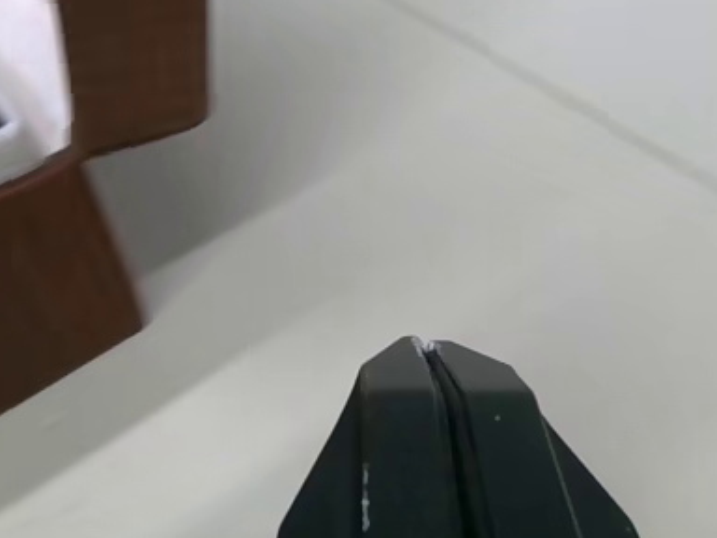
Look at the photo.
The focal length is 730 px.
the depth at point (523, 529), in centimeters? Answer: Close to 6.0 centimeters.
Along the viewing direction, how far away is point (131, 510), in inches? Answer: The camera is 5.4 inches from point (131, 510).
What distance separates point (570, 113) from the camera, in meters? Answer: 0.201 meters or so.
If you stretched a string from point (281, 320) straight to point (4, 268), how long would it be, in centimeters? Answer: It comes to 5.7 centimeters.
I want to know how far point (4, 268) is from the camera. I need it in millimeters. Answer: Its depth is about 132 millimeters.
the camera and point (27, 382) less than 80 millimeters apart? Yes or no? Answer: no
